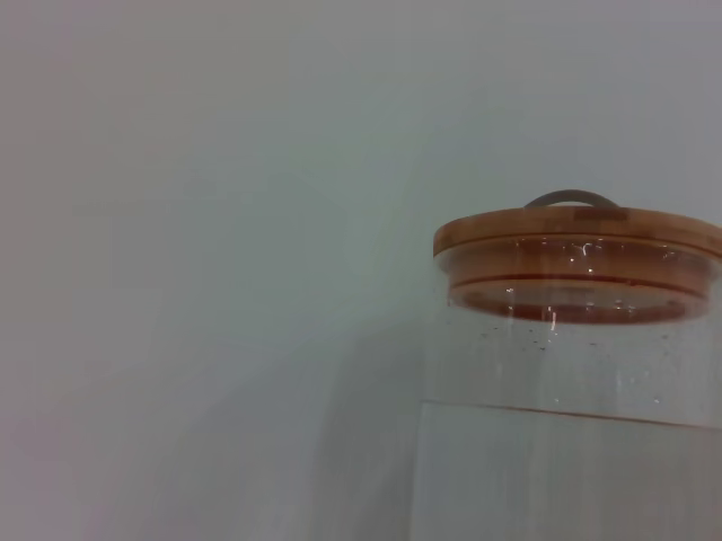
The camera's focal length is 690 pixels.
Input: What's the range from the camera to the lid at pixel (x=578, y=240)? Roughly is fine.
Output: Depth: 12 in.
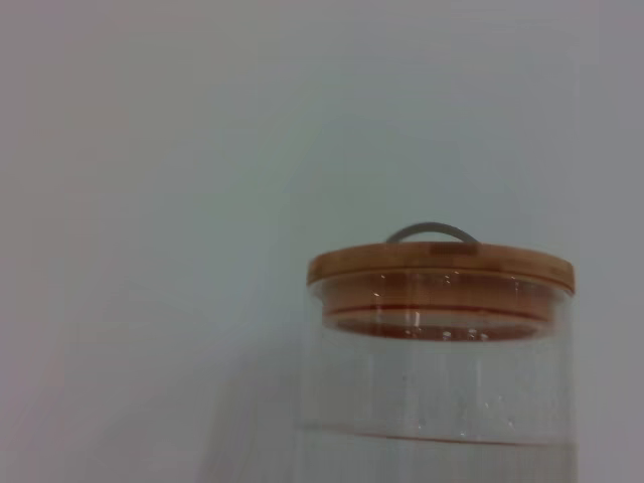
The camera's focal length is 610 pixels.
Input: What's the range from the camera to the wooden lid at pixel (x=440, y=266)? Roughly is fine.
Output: Depth: 11 in.
